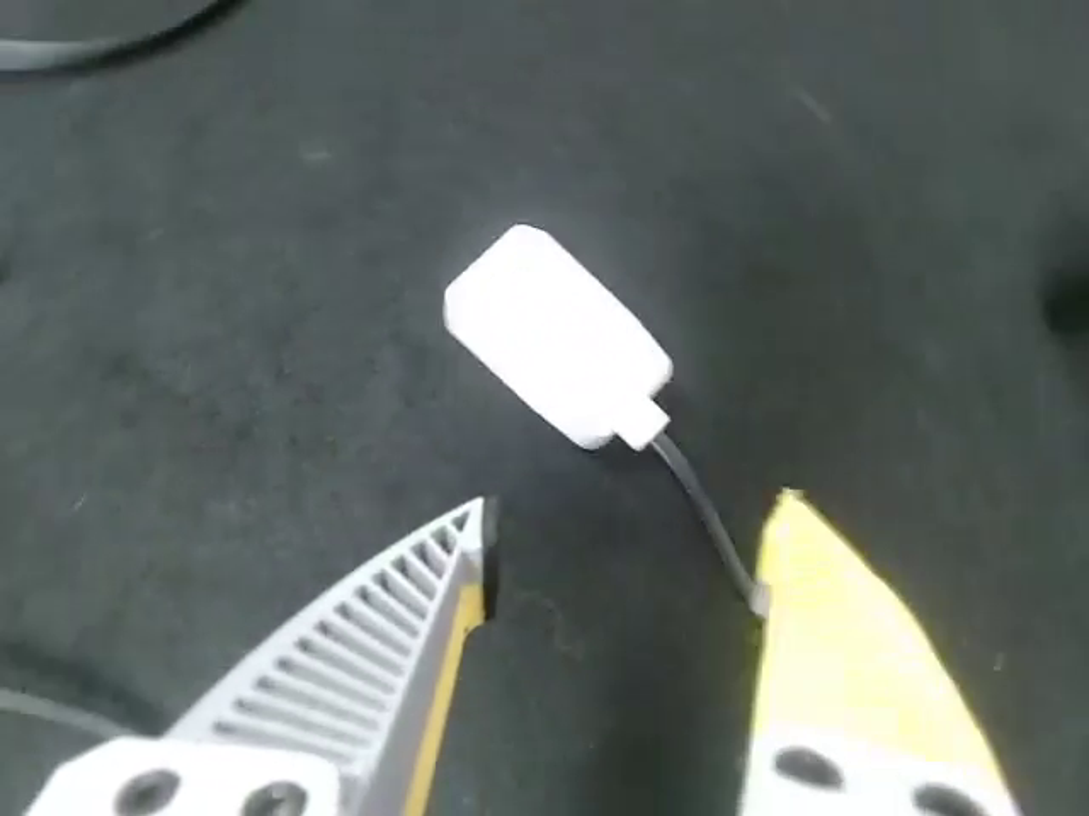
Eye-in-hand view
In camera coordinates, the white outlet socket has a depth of 18.4 cm.
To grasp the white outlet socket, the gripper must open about 3.4 cm.
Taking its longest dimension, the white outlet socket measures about 6.1 cm.
